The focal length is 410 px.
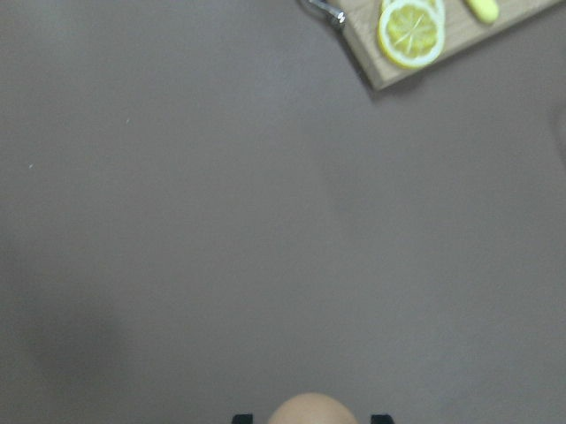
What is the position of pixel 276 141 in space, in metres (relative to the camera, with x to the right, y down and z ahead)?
(-0.006, -0.062, 0.349)

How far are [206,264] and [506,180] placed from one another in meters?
0.299

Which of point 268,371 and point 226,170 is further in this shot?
point 226,170

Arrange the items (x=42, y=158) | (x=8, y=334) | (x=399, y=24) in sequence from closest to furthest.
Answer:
1. (x=8, y=334)
2. (x=42, y=158)
3. (x=399, y=24)

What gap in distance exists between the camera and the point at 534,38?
442mm

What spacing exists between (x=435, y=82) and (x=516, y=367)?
273 mm

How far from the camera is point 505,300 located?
0.374 meters

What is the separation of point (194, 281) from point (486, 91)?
34.2cm

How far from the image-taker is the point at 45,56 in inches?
12.46

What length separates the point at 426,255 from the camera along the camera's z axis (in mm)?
364

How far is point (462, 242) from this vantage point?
376 millimetres

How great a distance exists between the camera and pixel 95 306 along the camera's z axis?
0.290 metres

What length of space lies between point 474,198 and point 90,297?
13.38 inches

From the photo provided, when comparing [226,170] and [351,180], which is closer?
[226,170]

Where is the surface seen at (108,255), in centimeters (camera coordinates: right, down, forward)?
(-12.7, 3.0, 29.9)

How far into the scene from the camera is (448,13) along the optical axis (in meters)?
0.391

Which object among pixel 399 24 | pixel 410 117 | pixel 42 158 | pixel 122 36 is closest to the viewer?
pixel 42 158

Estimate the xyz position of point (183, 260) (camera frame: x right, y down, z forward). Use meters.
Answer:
(-0.076, 0.035, 0.311)

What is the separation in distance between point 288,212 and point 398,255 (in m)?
0.104

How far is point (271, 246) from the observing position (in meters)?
0.330

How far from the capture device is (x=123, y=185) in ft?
1.021

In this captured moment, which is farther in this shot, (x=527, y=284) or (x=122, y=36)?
(x=527, y=284)

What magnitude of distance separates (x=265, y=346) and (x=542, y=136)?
0.354 metres
